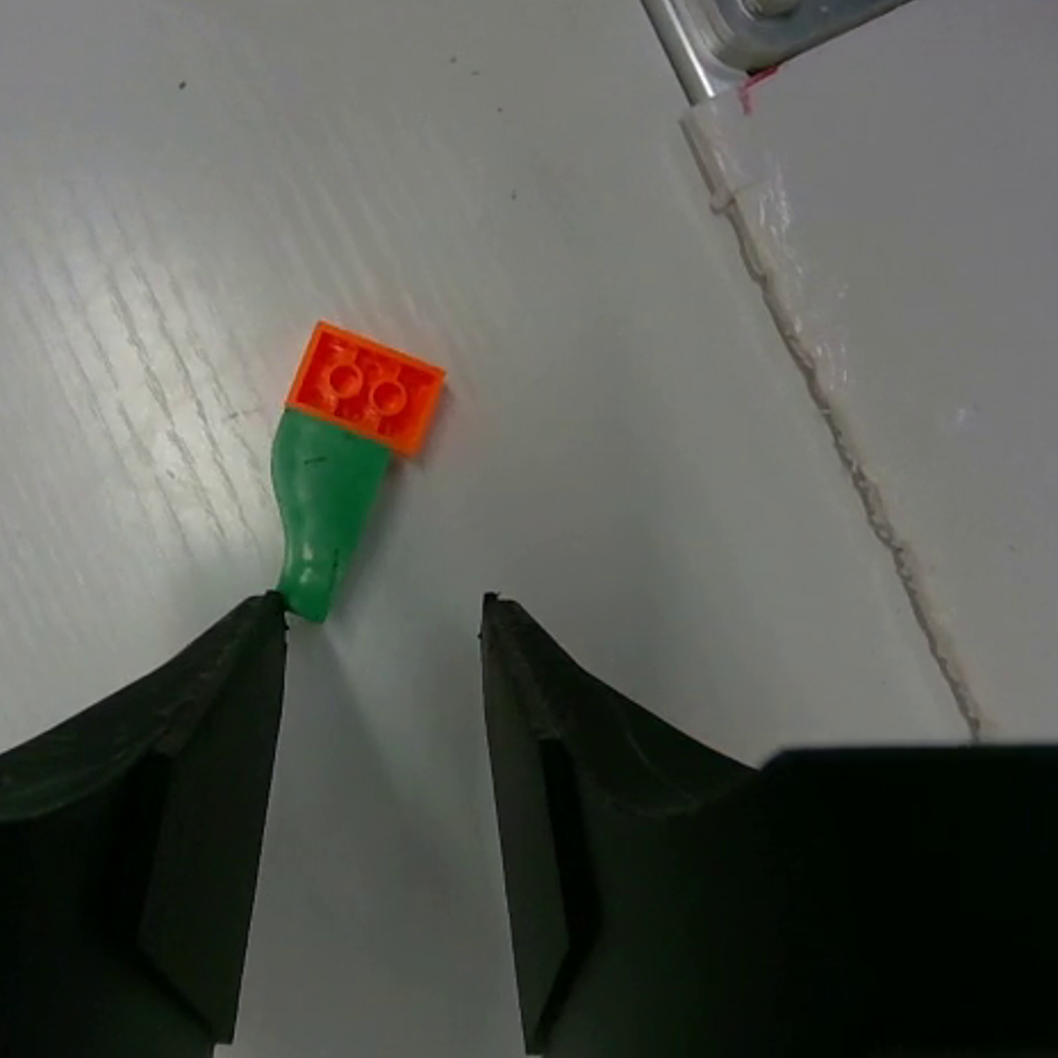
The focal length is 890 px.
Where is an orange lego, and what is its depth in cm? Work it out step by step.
Location: (378, 392)
Edge pixels: (301, 363), (430, 414)
Apparent size = sqrt((430 - 301)^2 + (414 - 363)^2) = 139 px
Physical size ≈ 2.4 cm
Distance = focal length * physical size / apparent size = 890 * 2.4 / 139 = 15.4 cm
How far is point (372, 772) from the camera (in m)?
0.16
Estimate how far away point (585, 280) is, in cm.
16.5
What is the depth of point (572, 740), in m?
0.09
